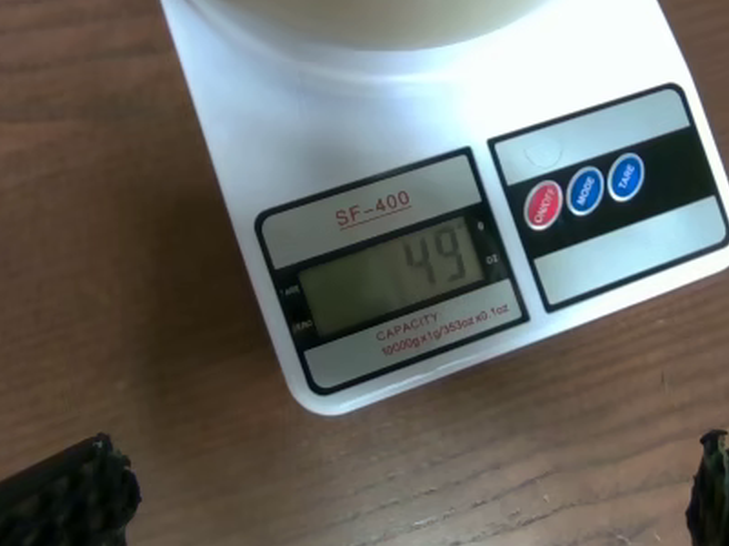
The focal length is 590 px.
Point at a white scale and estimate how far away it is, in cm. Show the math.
Location: (475, 182)
Edges: (222, 192), (671, 35)
Apparent size = √((671 - 222)² + (192 - 35)²) = 476 px
Actual size ≈ 14.7 cm
Distance = focal length · actual size / apparent size = 590 · 14.7 / 476 = 18.2 cm
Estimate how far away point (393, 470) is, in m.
0.179
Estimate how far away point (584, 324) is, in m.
0.193
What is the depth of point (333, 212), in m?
0.169
